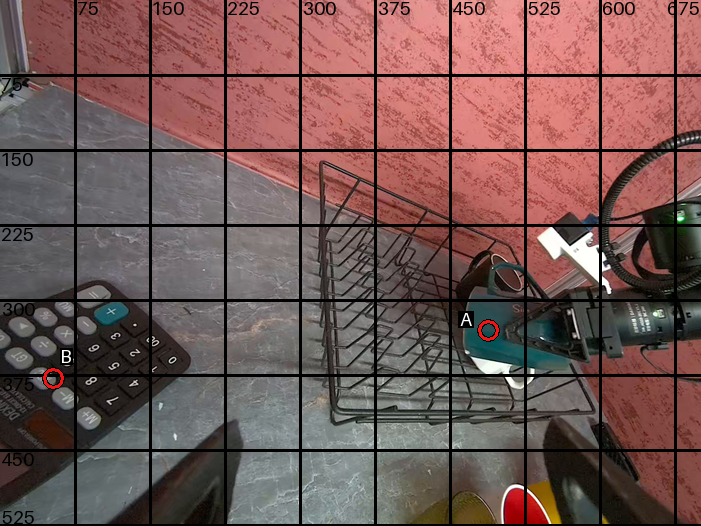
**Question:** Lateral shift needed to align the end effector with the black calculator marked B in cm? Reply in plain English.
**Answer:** That's 25.3 centimetres left.

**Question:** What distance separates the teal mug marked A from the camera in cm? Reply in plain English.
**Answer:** 35.6 centimetres, roughly.

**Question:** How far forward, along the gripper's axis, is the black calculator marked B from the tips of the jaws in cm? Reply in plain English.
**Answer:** The black calculator marked B: 11.1 centimetres.

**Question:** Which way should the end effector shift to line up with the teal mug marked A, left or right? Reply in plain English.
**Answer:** Hmm, right.

